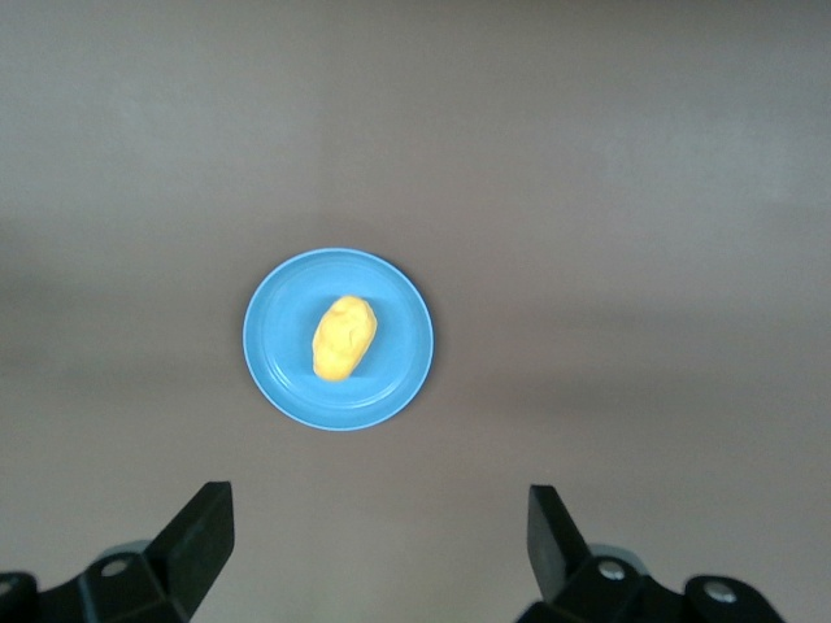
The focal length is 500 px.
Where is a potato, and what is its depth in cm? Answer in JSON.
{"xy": [343, 340], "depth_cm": 48.7}
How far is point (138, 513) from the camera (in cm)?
59.3
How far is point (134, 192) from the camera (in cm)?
51.7
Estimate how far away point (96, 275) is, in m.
0.534
